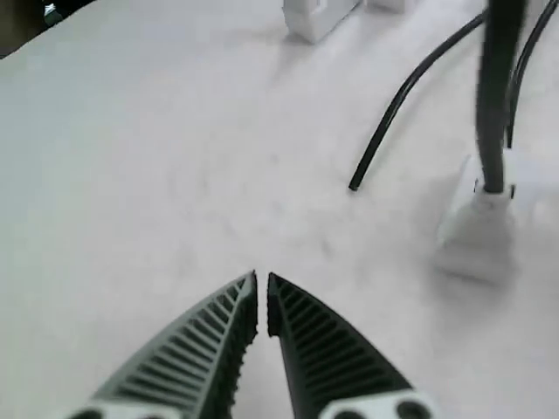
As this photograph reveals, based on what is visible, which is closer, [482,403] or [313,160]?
[482,403]

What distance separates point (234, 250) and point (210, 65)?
0.11 meters

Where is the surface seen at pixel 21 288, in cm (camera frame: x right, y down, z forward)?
(-13.1, 4.4, 21.0)

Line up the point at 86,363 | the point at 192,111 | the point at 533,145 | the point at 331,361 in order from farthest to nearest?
the point at 192,111
the point at 86,363
the point at 533,145
the point at 331,361

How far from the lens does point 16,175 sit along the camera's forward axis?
24.7cm

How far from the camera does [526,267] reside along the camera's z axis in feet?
0.47

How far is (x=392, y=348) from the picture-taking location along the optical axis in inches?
5.70

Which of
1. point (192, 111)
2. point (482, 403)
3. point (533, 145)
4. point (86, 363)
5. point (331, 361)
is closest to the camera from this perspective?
point (331, 361)

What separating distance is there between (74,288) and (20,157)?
4.26 inches

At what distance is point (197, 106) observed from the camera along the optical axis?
0.22 metres

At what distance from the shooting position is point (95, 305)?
19.1 cm

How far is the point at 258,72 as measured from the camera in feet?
0.69

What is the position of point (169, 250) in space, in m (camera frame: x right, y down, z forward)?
(-0.048, 0.022, 0.189)

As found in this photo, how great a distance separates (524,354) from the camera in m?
0.13

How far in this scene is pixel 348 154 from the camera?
177 millimetres

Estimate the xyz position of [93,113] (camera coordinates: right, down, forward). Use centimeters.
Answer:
(-10.7, -5.5, 24.2)

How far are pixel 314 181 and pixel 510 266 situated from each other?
8.1cm

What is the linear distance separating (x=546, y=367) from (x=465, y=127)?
93mm

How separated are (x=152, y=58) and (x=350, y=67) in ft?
0.41

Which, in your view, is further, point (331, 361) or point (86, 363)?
point (86, 363)

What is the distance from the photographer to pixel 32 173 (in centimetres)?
24.2

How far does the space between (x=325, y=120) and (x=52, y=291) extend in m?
0.16

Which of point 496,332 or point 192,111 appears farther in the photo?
point 192,111
